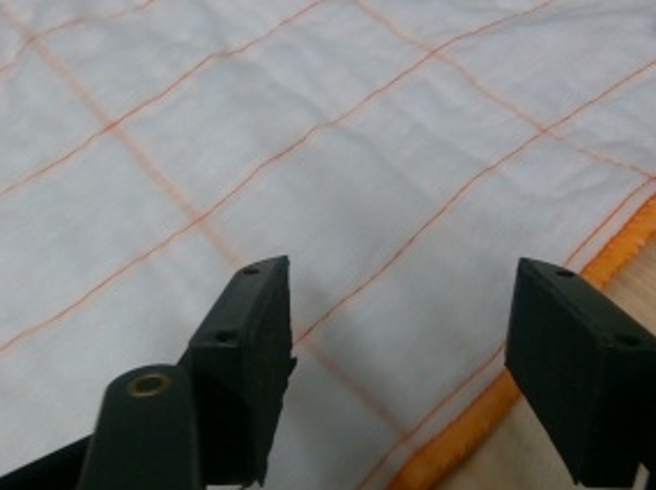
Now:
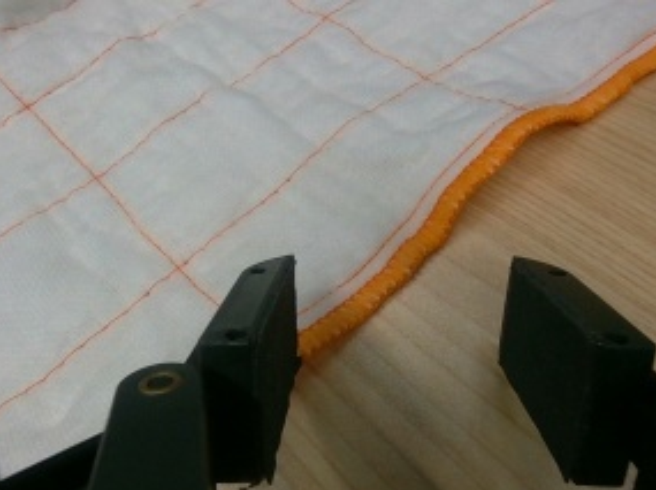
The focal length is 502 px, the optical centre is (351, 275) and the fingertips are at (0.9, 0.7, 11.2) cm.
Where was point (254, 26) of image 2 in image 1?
[354, 53]
